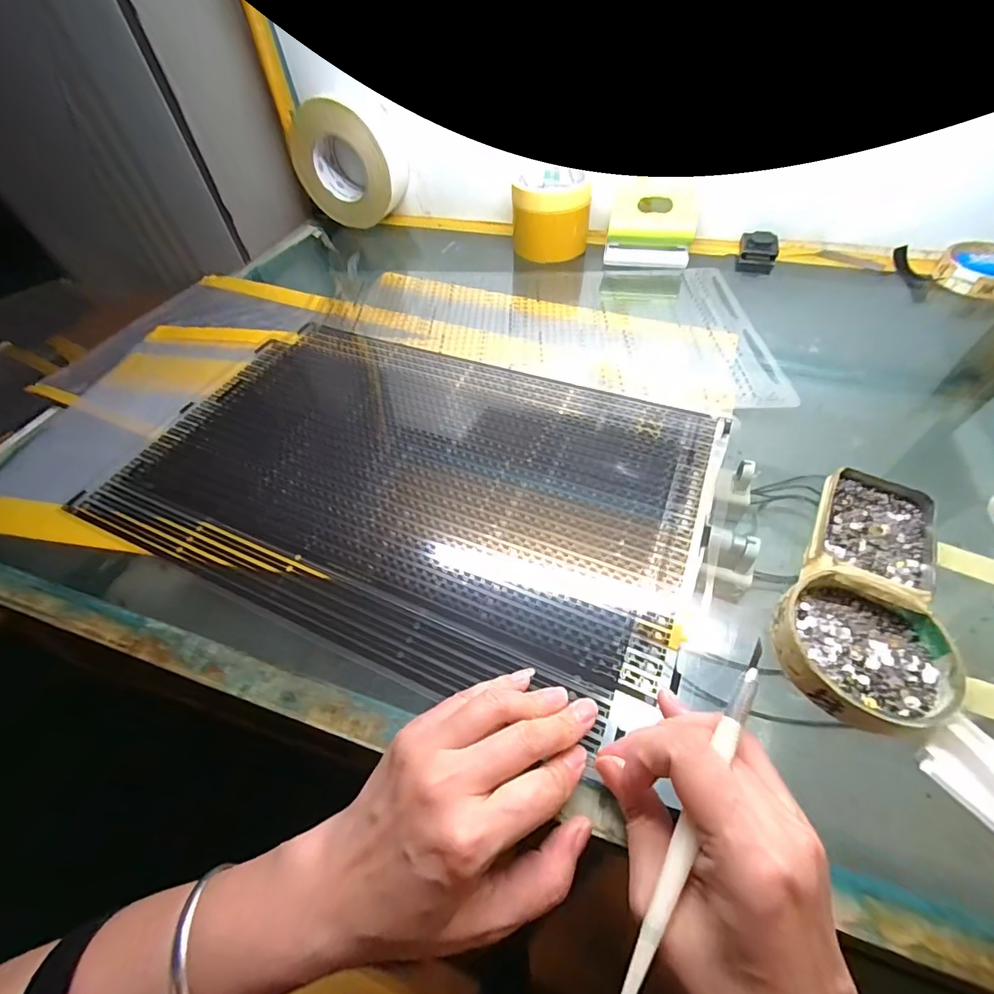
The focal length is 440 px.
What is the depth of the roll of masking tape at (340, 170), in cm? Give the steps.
Edge pixels: (350, 97), (350, 228)
Actual size ≈ 17.7 cm
Size in pixels = 228 - 97 = 131 px
Distance from the camera = focal length · actual size / size in pixels = 440 · 17.7 / 131 = 59.5 cm
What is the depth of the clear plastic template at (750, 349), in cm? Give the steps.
Edge pixels: (689, 269), (772, 409)
Actual size ≈ 16.3 cm
Size in pixels = √((772 - 689)² + (409 - 269)²) = 163 px
Distance from the camera = focal length · actual size / size in pixels = 440 · 16.3 / 163 = 44.0 cm
